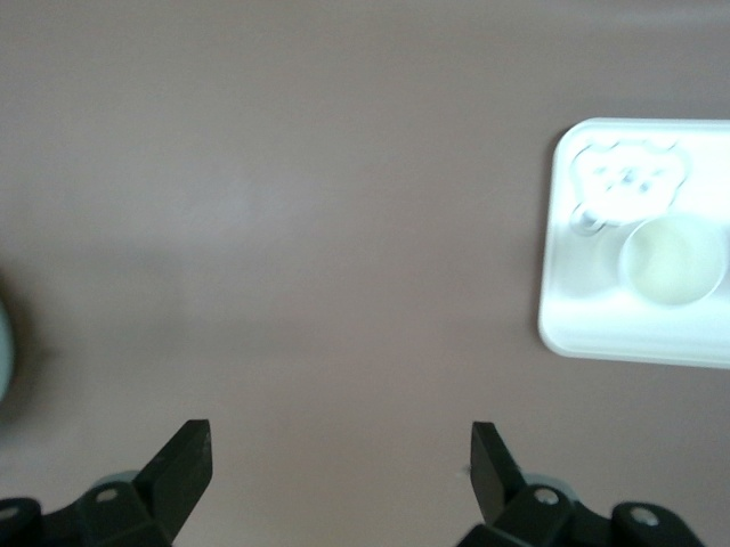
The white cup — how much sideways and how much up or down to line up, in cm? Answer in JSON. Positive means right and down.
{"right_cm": 29.8, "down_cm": -5.8}

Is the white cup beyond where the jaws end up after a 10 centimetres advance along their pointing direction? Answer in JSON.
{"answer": true}

